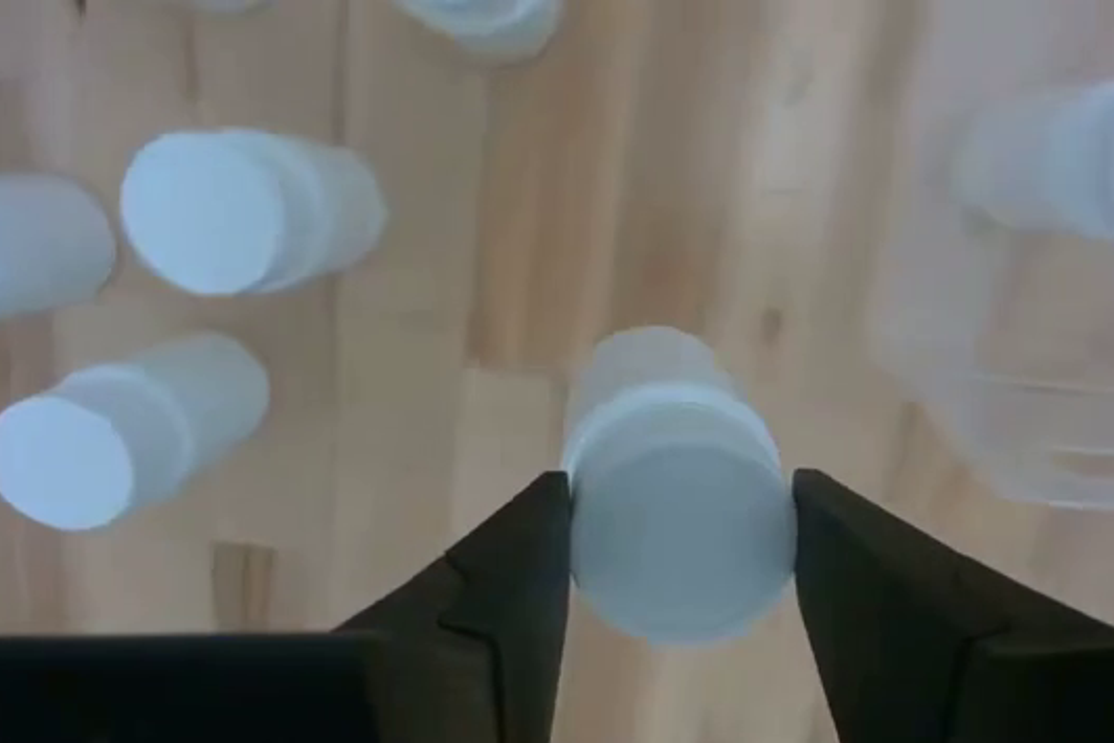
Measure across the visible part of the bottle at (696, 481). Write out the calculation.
Real span ≈ 3.0 cm
Edges: (573, 493), (781, 473)
Span in pixels = sqrt((781 - 573)^2 + (493 - 473)^2) = 209 px
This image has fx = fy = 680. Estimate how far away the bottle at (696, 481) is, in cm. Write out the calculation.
Depth = focal length * real span / span in pixels = 680 * 3.0 / 209 = 9.8 cm
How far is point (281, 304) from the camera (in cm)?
22.6
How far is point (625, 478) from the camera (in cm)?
9.8
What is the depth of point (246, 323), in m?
0.228
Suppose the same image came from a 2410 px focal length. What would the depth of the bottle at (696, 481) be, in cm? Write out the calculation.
Depth = focal length * real span / span in pixels = 2410 * 3.0 / 209 = 34.6 cm
